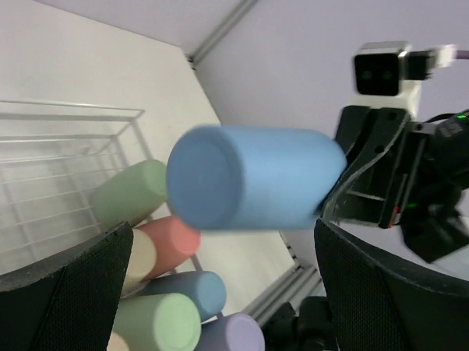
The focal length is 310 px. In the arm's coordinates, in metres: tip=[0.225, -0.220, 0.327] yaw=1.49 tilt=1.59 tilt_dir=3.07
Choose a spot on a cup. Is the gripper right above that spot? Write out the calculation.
Cup: pixel (259, 187)
Where the gripper would land: (22, 347)
Gap right in the picture ≈ 0.016 m
Gap up in the picture ≈ 0.026 m
Picture right, in the arm's axes = (cos(yaw), sin(yaw)) = (cos(1.49), sin(1.49)) = (0.081, 0.997)
Picture up, in the arm's axes = (-sin(yaw), cos(yaw)) = (-0.997, 0.081)
Move = gap right · picture right + gap up · picture up = 0.016 · (0.081, 0.997) + 0.026 · (-0.997, 0.081) = (-0.025, 0.018) m
New position = tip + move = (0.225, -0.220) + (-0.025, 0.018) = (0.200, -0.202) m
Distance to move = √((-0.025)² + 0.018²) = 0.031 m
Lined up (within 0.02 m)? 0.031 ≥ 0.02, so no
